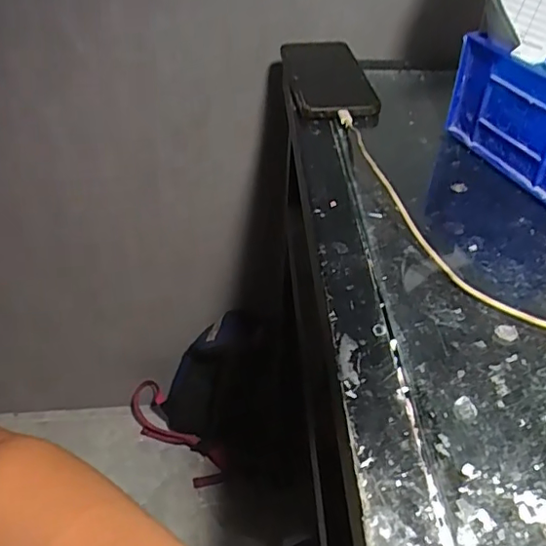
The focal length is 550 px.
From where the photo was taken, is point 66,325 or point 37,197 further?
point 66,325

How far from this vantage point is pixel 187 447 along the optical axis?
106.6 cm

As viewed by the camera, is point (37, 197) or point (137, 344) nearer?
point (37, 197)

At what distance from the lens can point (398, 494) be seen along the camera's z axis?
253 mm

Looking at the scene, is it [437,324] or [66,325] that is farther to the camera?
[66,325]

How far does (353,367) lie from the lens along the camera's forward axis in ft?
1.001

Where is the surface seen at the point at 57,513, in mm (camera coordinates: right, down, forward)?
(-99, 110, 253)

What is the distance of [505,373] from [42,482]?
0.247 meters

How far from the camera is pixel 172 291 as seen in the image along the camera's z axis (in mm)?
1015

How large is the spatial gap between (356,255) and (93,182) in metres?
0.540

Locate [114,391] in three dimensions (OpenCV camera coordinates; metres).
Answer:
(-0.324, 0.243, 1.132)

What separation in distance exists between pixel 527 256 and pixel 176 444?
2.781ft

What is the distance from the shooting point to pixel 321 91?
53.6cm

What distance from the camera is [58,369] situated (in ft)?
3.629

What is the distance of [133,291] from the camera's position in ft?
3.316

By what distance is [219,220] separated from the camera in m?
0.896

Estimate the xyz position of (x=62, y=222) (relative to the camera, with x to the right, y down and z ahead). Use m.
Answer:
(-0.332, -0.079, 0.875)

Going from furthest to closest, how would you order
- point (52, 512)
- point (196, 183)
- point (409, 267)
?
point (196, 183) > point (409, 267) > point (52, 512)

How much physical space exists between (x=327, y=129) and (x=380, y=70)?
148 millimetres

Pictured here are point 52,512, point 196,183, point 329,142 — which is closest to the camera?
point 52,512

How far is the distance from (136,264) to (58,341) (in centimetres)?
25.7

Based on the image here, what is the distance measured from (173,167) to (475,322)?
549 millimetres

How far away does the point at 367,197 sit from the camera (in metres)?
0.424
